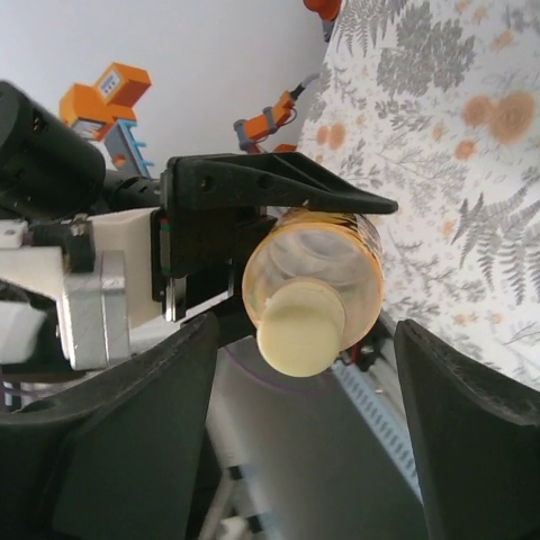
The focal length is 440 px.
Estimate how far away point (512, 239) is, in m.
0.404
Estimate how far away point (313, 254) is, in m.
0.186
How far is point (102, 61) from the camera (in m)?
0.610
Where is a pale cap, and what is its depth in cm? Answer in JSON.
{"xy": [299, 326], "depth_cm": 15.0}
